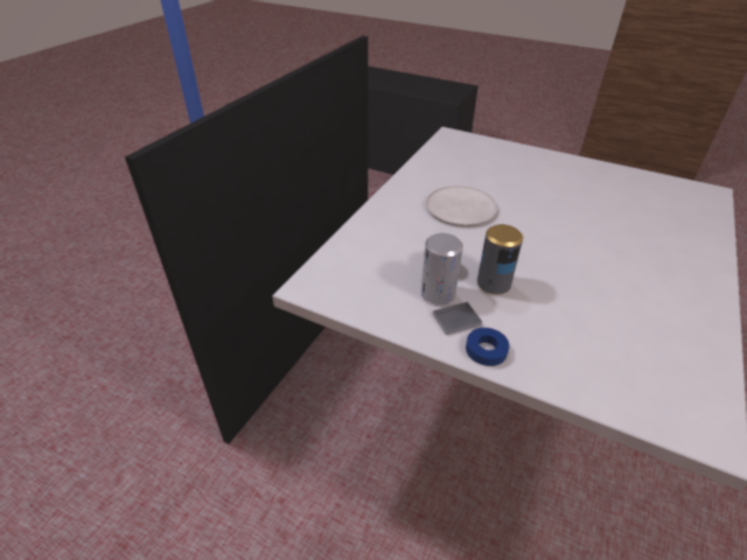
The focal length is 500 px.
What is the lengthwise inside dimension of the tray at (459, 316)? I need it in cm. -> Around 6.6 centimetres.
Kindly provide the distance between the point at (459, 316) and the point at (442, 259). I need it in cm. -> Around 11.8 centimetres.
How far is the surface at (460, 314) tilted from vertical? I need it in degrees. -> Around 89 degrees.
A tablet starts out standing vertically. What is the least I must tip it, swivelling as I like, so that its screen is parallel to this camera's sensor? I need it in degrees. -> Around 41 degrees.
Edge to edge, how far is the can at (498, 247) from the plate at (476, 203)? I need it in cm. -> Around 15.9 centimetres.
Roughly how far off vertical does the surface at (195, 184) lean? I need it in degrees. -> Around 0 degrees.
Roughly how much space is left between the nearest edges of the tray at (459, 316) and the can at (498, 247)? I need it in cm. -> Around 5.1 centimetres.
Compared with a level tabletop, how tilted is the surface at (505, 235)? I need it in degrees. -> Around 0 degrees.
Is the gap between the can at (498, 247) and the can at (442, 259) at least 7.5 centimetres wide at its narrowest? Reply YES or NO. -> NO.
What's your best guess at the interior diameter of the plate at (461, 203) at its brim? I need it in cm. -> Around 16.3 centimetres.
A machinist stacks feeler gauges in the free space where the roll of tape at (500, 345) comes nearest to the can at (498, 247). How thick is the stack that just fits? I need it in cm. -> Around 10.5 centimetres.
